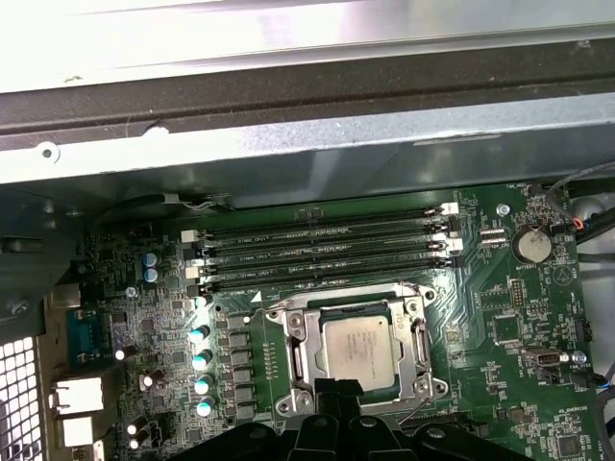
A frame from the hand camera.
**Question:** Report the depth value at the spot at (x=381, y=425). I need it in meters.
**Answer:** Depth: 0.109 meters.

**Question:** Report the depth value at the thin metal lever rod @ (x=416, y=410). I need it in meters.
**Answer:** Depth: 0.222 meters.

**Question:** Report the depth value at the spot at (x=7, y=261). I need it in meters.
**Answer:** Depth: 0.139 meters.

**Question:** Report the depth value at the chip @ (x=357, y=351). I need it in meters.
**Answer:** Depth: 0.218 meters.

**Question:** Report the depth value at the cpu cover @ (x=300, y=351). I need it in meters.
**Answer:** Depth: 0.220 meters.

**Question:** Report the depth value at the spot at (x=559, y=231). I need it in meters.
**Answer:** Depth: 0.232 meters.

